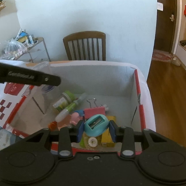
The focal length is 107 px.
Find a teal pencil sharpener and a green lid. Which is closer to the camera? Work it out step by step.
Teal pencil sharpener: pixel (96, 125), depth ≈ 13.2 cm
Green lid: pixel (70, 95), depth ≈ 30.0 cm
Compare the depths: 13.2 < 30.0
Answer: teal pencil sharpener
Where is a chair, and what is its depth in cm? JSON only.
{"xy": [84, 45], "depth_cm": 106.4}
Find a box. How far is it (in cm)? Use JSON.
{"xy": [99, 80], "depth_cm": 30.4}
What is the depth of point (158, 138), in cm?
7.2
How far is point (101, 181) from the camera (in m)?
0.037
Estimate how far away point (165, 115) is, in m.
1.080
